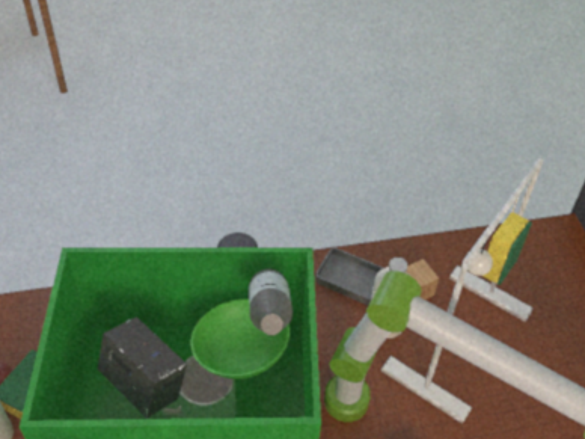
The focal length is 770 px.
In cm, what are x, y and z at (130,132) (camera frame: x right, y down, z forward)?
(-56.3, -30.5, 267.5)

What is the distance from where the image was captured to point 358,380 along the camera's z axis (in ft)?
3.911

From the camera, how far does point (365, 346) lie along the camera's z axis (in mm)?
1132

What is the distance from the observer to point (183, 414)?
1.259 metres

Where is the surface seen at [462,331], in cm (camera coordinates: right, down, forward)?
(22.8, 14.9, 103.9)

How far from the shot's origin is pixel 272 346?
124.1 cm

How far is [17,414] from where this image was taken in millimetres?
1275

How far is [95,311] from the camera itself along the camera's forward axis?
1364 mm

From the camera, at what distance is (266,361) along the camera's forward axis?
122.0 cm

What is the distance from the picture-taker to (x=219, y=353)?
124.4 centimetres

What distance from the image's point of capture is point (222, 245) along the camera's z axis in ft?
4.562

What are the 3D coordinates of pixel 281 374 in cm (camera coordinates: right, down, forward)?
(-1.9, 26.7, 134.9)
